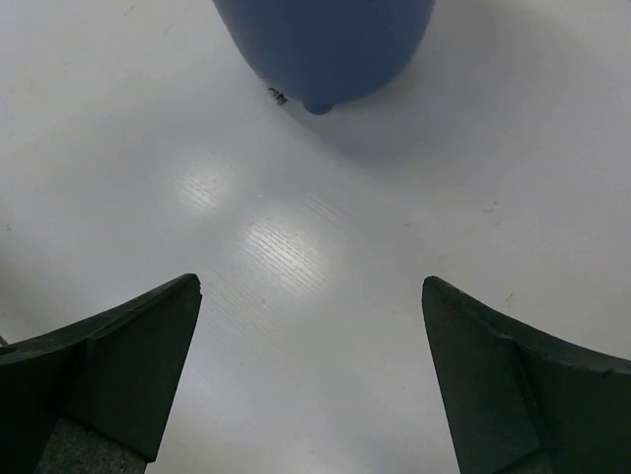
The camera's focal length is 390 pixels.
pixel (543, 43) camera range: 16.5 inches
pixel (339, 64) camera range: 13.0 inches
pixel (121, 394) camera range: 3.7 inches
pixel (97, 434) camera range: 3.3 inches
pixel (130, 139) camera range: 17.3 inches
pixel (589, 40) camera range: 16.4 inches
